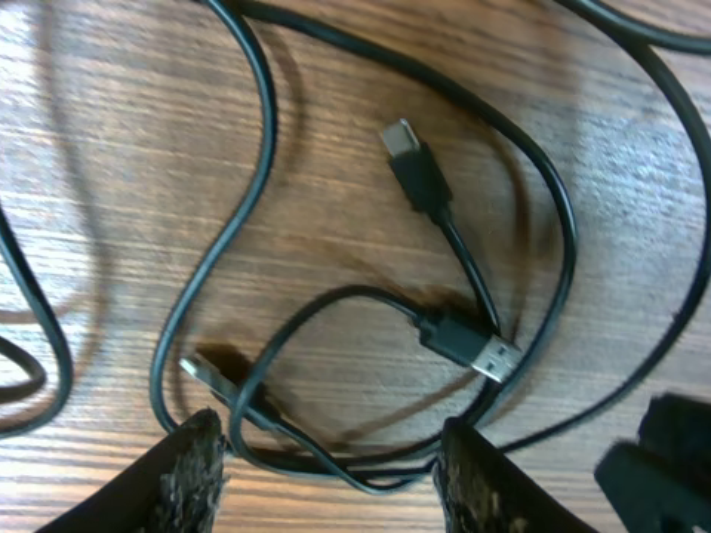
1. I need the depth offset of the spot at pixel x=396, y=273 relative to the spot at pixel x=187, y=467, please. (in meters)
around 0.063 m
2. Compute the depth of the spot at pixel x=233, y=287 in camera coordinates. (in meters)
around 0.128 m
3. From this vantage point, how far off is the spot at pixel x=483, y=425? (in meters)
around 0.169 m
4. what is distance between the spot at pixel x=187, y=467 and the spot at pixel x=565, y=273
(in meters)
around 0.116 m
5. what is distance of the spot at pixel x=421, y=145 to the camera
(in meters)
around 0.119 m
